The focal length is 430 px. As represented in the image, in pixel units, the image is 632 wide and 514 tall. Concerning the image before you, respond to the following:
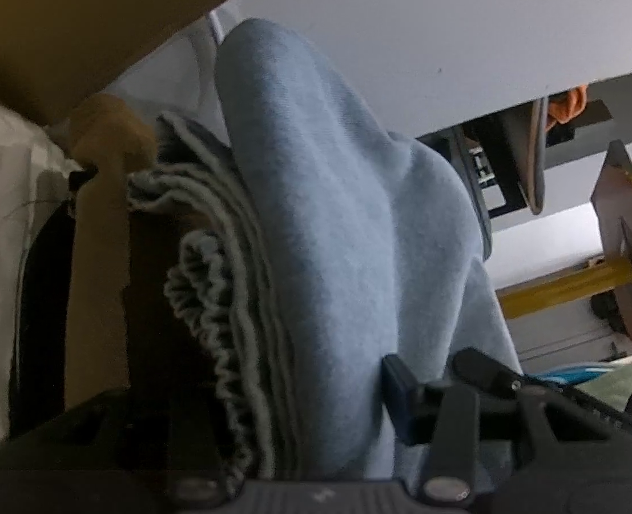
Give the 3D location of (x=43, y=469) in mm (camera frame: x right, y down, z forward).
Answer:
(-49, 37, 56)

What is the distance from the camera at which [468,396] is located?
88 mm

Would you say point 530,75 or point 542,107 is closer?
point 530,75

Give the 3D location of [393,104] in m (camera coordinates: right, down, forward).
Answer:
(0.064, -0.126, 0.329)

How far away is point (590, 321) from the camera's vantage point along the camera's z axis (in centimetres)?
213.1

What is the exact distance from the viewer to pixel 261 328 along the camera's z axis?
0.335 feet

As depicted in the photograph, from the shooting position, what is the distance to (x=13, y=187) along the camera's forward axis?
0.651ft

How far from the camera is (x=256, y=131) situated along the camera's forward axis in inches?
4.24

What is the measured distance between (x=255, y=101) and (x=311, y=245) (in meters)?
0.043

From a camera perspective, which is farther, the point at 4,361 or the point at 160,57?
the point at 160,57

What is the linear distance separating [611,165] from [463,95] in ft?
2.630

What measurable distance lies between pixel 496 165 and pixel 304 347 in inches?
25.95

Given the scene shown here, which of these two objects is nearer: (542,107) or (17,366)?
(17,366)

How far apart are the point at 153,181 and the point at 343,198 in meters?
0.057

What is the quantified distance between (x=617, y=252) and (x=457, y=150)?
751 millimetres

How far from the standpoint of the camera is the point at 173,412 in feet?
0.270

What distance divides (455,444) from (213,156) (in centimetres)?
9.3

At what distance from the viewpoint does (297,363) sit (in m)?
0.097

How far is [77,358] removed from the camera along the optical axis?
12.1 cm

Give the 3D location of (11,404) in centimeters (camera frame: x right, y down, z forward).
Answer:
(-15.9, 7.5, 16.8)

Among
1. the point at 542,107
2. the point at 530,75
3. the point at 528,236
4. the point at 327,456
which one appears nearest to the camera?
the point at 327,456

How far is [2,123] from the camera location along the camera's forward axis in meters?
0.193

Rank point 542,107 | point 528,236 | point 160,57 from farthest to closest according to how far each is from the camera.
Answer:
point 528,236
point 542,107
point 160,57
